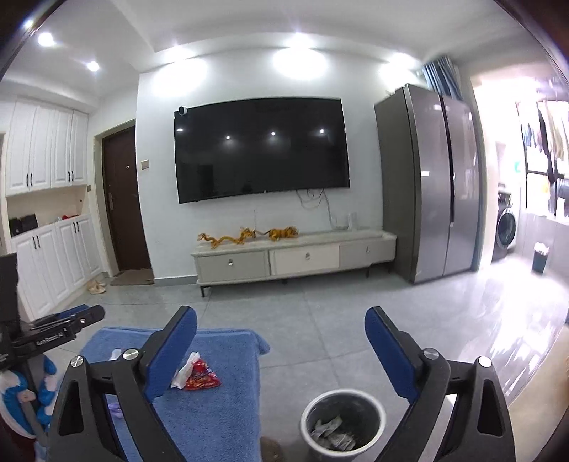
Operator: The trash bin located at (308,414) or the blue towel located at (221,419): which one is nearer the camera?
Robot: the blue towel
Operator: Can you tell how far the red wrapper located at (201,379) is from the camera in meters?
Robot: about 0.41 m
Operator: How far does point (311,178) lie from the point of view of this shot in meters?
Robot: about 1.87 m
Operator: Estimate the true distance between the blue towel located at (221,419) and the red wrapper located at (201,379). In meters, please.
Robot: about 0.12 m
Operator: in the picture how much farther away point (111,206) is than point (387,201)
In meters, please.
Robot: about 0.35 m
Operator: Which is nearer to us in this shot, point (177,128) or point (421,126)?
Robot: point (421,126)
